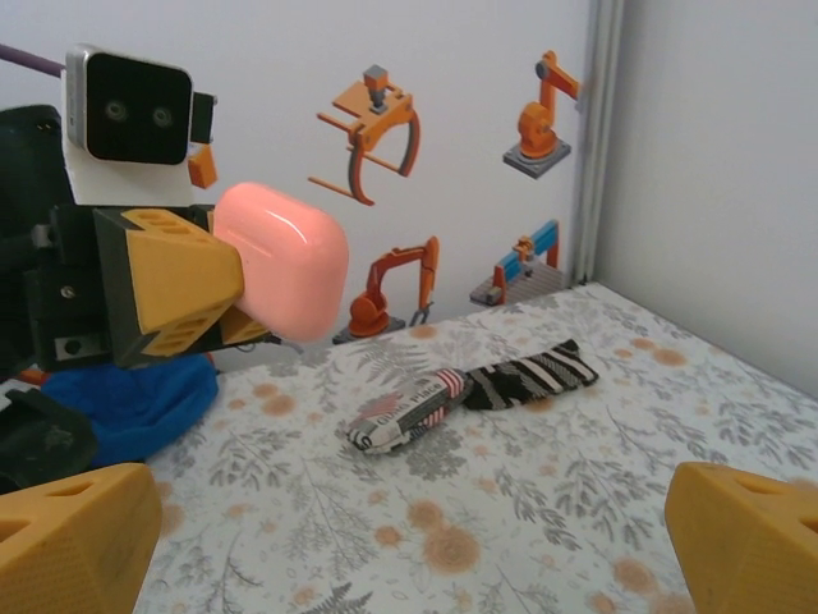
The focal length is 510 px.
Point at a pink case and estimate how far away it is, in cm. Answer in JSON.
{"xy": [294, 250], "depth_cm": 15.0}
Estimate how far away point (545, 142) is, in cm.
80.7
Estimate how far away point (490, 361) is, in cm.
66.8
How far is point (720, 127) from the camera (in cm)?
66.4
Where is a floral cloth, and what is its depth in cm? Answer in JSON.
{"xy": [524, 511], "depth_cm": 44.9}
